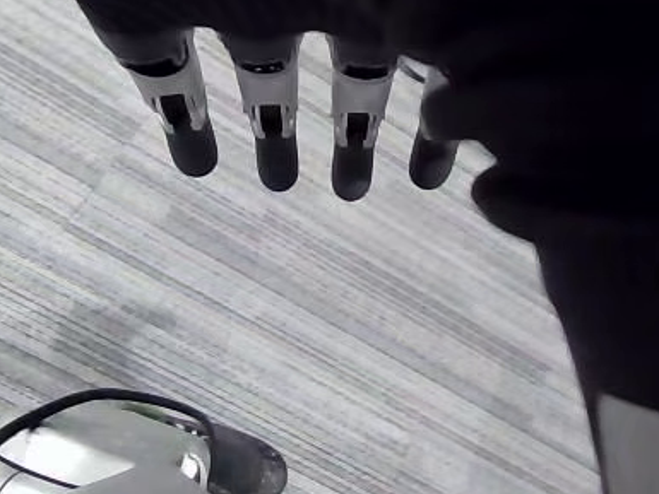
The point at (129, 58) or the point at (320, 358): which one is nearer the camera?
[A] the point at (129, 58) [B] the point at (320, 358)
[A] the point at (129, 58)
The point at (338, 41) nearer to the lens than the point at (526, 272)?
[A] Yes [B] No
[A] Yes
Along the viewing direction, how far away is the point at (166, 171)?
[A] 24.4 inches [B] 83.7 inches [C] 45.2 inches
[A] 24.4 inches
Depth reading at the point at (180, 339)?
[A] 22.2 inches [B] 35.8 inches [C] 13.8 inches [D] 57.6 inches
[A] 22.2 inches
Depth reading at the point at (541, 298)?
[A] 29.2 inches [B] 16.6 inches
[A] 29.2 inches
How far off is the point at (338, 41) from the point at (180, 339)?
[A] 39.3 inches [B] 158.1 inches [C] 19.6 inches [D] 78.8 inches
[C] 19.6 inches
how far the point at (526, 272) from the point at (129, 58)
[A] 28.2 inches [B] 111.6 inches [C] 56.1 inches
[A] 28.2 inches
